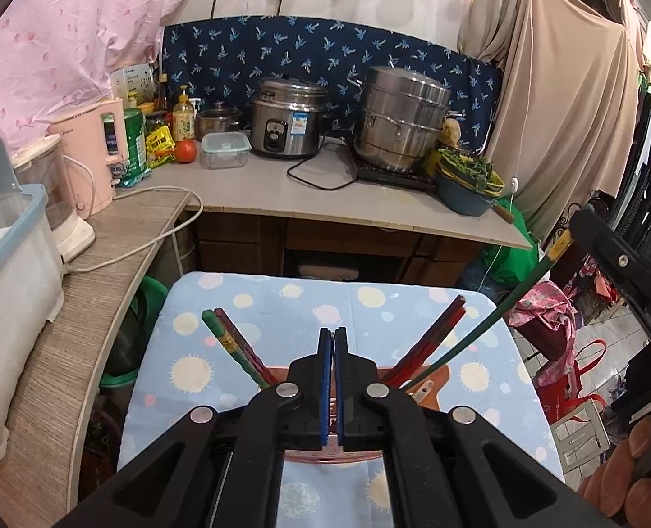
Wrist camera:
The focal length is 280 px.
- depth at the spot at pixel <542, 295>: 91.3 centimetres
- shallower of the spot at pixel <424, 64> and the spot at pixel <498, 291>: the spot at pixel <424, 64>
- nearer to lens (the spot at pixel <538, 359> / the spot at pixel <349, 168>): the spot at pixel <349, 168>
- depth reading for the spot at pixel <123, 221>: 46.7 centimetres
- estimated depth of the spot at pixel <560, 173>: 92.7 centimetres
